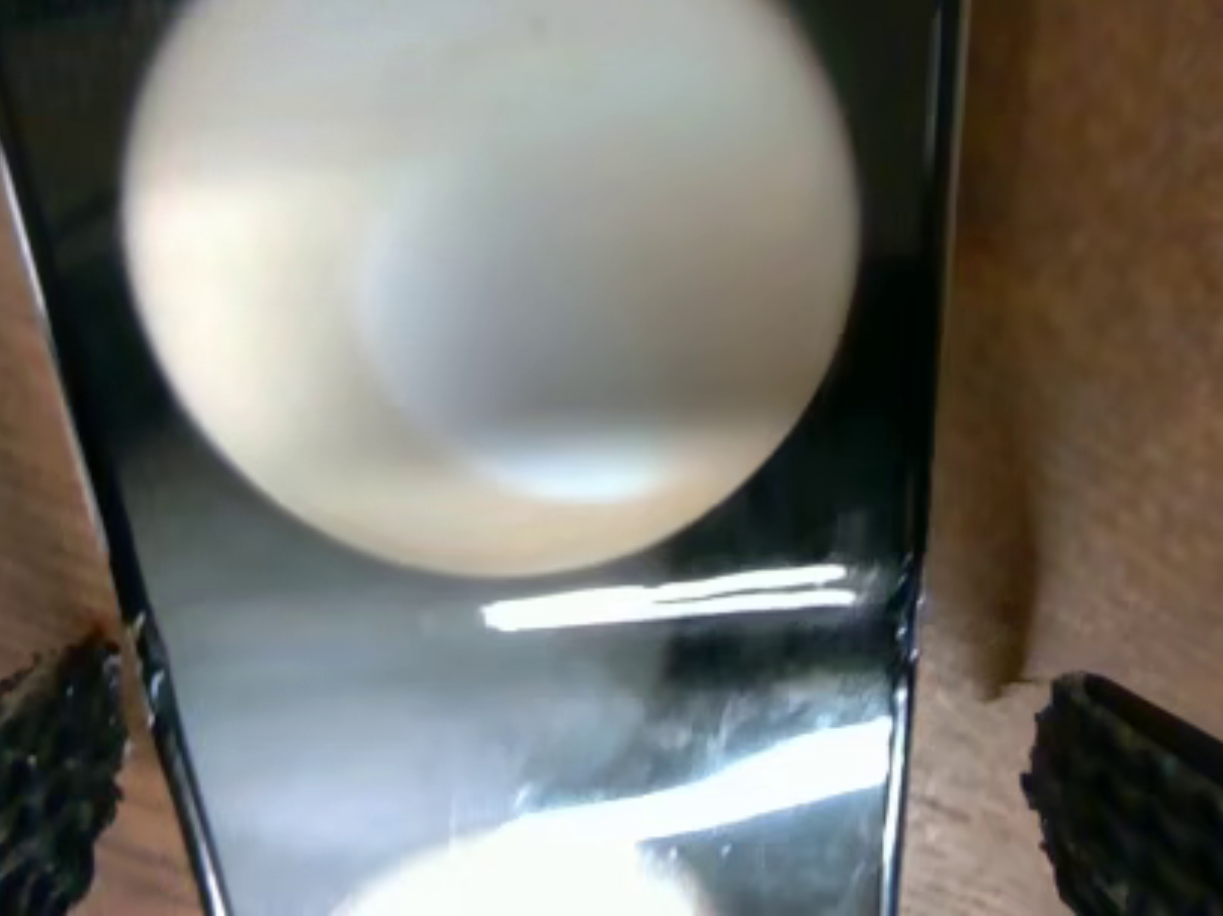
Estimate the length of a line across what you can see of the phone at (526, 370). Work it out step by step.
Real size ≈ 7.6 cm
Opposite edges: (59, 370), (936, 370)
Size in the image = 936 - 59 = 877 px
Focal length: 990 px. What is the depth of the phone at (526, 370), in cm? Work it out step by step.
Depth = focal length · real size / size in the image = 990 · 7.6 / 877 = 8.6 cm
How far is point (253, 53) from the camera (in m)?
0.072
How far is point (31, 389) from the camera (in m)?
0.088
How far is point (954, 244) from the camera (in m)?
0.088
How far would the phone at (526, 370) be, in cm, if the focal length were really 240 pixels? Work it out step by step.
Depth = focal length · real size / size in the image = 240 · 7.6 / 877 = 2.1 cm
